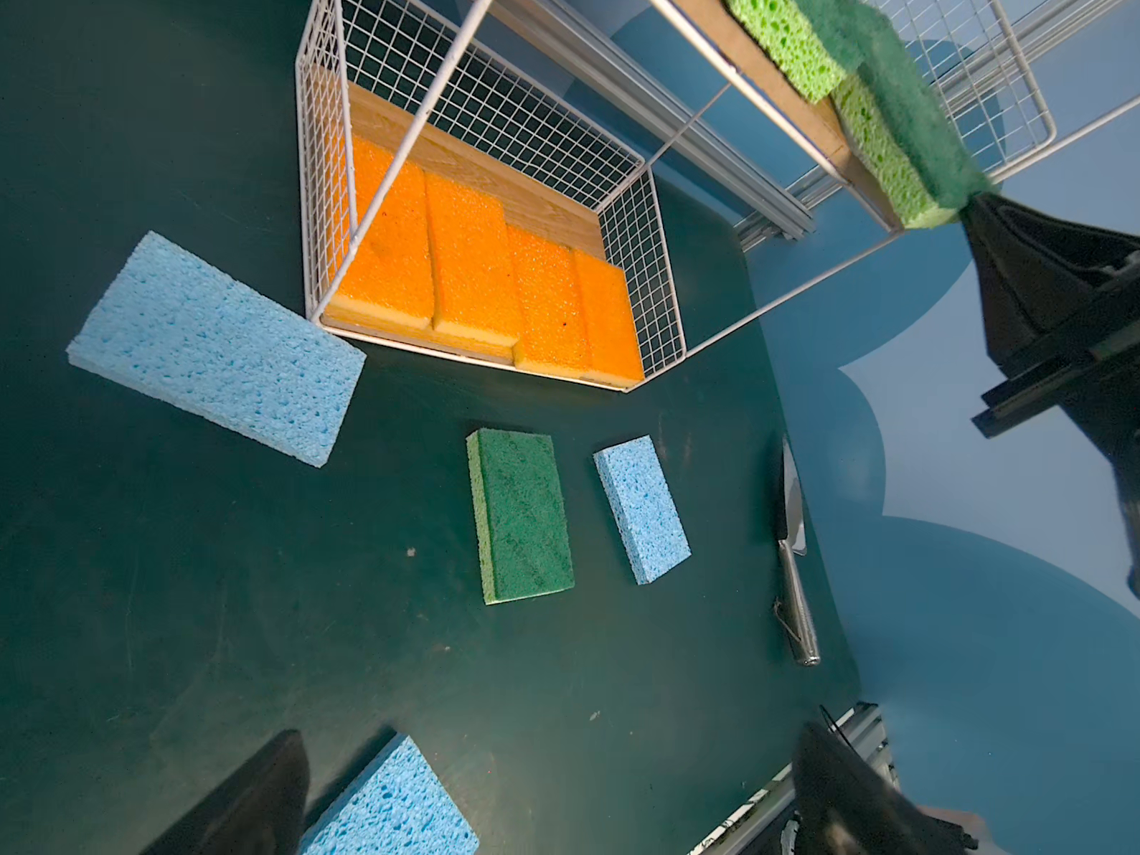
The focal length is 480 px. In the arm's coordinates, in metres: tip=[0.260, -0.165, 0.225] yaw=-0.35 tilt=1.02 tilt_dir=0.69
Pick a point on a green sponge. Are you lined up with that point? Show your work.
Green sponge: at (514, 483)
Spot straight below the gripper: (290, 681)
Error right in the picture ≈ 0.123 m
Error up in the picture ≈ 0.118 m
Picture right, in the arm's axes = (cos(yaw), sin(yaw)) = (cos(-0.35), sin(-0.35)) = (0.939, -0.343)
Picture up, in the arm's axes = (-sin(yaw), cos(yaw)) = (0.343, 0.939)
Move = error right * picture right + error up * picture up = 0.123 * (0.939, -0.343) + 0.118 * (0.343, 0.939) = (0.156, 0.069) m
Goal = tip + move = (0.260, -0.165) + (0.156, 0.069) = (0.416, -0.096) m
Distance to move = sqrt(0.156^2 + 0.069^2) = 0.171 m
Lined up (within 0.02 m)? 0.171 >= 0.02, so no
